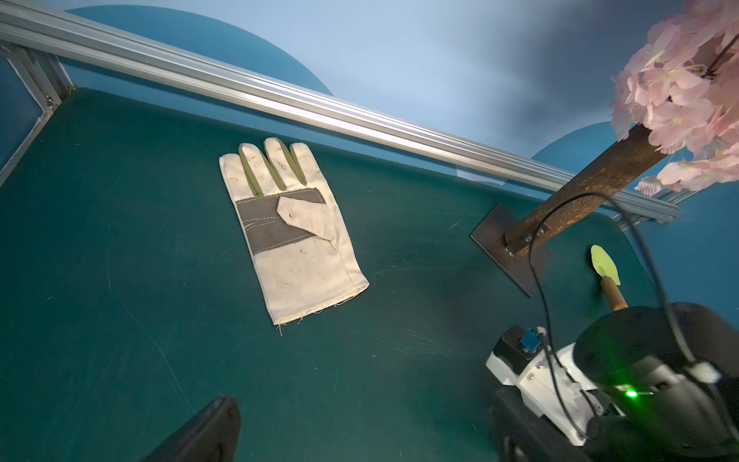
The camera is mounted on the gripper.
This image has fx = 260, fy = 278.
Compute the real length of the glove at column 309, row 273.
0.221m
Give me the width of the glove at column 309, row 273, please.
0.127m
